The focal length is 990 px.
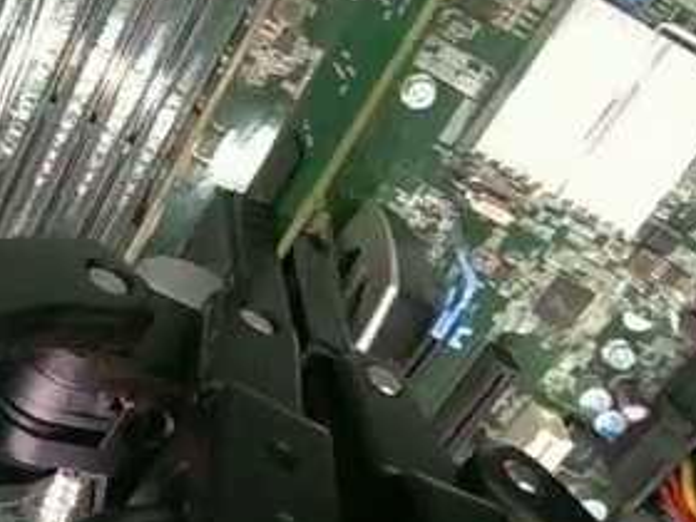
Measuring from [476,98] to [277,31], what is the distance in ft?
0.159

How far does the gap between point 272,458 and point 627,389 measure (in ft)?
0.630

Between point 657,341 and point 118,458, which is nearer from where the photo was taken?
point 118,458

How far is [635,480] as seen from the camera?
26.2 cm

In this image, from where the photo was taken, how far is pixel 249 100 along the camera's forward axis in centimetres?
23.2

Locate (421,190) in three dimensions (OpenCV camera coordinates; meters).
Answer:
(0.017, -0.017, 0.245)

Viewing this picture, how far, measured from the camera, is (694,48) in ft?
0.767

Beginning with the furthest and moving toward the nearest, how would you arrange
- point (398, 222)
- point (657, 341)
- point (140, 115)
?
point (657, 341)
point (140, 115)
point (398, 222)

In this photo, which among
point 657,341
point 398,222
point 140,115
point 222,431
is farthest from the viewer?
point 657,341

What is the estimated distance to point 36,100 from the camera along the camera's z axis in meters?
0.226

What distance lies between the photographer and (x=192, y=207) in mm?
242

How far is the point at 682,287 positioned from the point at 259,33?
123mm

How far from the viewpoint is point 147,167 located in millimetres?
236

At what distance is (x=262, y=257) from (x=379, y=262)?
5.5 centimetres

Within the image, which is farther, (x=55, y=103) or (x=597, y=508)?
(x=597, y=508)

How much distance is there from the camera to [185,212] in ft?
0.794

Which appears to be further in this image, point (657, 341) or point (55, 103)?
point (657, 341)

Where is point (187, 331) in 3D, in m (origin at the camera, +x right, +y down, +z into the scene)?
(-0.020, 0.009, 0.122)

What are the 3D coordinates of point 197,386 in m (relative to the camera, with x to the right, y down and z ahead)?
(-0.016, 0.014, 0.106)

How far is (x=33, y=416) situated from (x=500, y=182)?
0.528 ft

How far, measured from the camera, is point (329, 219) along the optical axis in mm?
241

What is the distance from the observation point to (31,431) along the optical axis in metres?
0.104

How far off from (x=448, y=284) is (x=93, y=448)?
0.489 ft
